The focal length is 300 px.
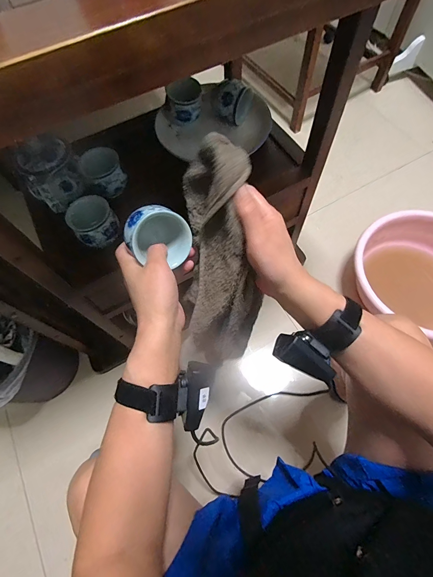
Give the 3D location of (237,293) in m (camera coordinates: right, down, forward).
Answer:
(0.025, 0.006, 0.360)

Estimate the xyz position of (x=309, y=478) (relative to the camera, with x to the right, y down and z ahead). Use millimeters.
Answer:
(134, 275, 433)

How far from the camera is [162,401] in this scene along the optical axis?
0.967 feet

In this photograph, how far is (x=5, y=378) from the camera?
603 mm

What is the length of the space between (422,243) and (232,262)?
0.799 m

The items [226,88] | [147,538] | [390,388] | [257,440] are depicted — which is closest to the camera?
[147,538]

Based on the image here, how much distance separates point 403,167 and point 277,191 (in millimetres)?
757

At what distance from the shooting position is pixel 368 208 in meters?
1.214

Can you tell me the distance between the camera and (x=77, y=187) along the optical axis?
519 millimetres

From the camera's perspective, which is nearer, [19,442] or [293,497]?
[293,497]

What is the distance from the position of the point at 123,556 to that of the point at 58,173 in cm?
50.8

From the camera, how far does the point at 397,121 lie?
43.97 inches

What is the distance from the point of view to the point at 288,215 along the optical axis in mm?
653

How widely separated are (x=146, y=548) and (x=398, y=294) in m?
1.036

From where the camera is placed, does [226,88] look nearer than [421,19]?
Yes

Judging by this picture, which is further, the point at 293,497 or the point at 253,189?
the point at 293,497

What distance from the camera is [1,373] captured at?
0.619 meters

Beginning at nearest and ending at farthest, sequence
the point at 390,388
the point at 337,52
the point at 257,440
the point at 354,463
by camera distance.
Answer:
the point at 390,388, the point at 337,52, the point at 354,463, the point at 257,440

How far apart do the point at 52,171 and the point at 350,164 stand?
1082 millimetres

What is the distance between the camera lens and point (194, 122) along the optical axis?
57.9 cm

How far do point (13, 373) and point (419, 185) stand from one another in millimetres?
1348

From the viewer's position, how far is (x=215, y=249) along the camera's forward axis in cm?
34.4

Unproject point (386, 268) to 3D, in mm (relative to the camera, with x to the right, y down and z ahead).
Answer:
(562, -65, 991)
